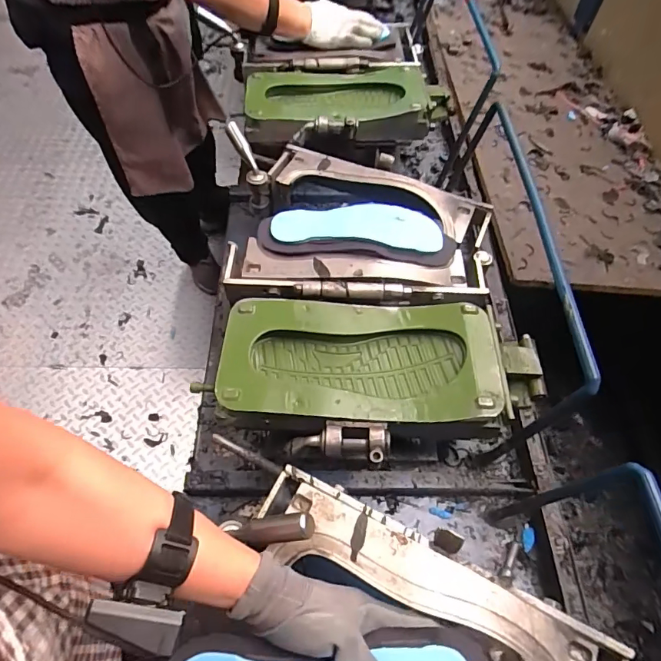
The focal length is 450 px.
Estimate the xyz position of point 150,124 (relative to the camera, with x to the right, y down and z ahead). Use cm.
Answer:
(-41.2, -47.1, 104.6)

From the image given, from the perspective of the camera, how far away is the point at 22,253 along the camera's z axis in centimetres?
178.8

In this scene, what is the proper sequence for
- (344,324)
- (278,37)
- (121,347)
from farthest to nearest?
(121,347), (278,37), (344,324)

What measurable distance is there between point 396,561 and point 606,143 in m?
1.191

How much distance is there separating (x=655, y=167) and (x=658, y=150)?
3.19 inches

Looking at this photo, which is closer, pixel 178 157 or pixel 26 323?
pixel 178 157

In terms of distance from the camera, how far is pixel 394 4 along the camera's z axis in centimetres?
147.0

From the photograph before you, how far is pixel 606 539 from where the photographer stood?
1.249 m

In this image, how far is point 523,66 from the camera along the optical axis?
1.348m

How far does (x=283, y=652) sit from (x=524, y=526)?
1.275 ft

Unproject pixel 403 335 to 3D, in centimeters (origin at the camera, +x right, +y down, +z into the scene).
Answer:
(10.0, 0.8, 62.4)

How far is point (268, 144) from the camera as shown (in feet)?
2.939

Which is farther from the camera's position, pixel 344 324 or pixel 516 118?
pixel 516 118

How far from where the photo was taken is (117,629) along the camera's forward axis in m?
0.320

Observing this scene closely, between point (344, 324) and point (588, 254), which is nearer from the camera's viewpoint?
point (344, 324)

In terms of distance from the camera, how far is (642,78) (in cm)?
124.2

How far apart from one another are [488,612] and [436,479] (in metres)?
0.220

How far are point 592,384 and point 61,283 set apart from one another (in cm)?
180.7

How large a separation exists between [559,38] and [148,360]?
1712 mm

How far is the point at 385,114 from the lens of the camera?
88.4 centimetres

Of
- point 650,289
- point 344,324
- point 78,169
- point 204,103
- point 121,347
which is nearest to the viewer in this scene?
point 344,324

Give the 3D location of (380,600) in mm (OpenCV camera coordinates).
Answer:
(47, 255, 419)

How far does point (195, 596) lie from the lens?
36.1 centimetres
